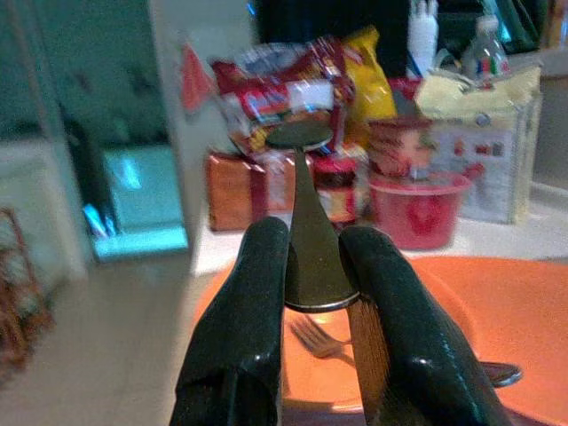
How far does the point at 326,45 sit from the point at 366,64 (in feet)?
0.21

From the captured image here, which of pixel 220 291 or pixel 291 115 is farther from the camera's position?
pixel 291 115

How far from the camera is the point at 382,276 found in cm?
7.3

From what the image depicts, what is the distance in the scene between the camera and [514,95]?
0.47 metres

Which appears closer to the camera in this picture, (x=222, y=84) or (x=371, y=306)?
(x=371, y=306)

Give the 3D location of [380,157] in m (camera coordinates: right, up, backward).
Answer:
(0.130, 0.080, -0.505)

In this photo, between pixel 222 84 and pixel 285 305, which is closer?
pixel 285 305

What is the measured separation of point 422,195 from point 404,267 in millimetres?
375

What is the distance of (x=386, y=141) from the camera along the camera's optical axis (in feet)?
1.59

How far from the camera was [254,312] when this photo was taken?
0.06m

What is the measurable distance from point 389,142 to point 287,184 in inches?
6.02

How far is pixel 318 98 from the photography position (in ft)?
1.63

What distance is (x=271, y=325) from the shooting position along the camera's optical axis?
0.199 feet

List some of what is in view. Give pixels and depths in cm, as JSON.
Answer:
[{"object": "fork", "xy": [318, 336], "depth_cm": 27.9}, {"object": "spoon", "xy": [303, 222], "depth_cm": 11.8}]

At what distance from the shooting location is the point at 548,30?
548 millimetres

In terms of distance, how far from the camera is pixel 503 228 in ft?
1.67

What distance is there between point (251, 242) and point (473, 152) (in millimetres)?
504

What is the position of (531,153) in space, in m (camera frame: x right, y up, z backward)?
(0.342, 0.086, -0.503)
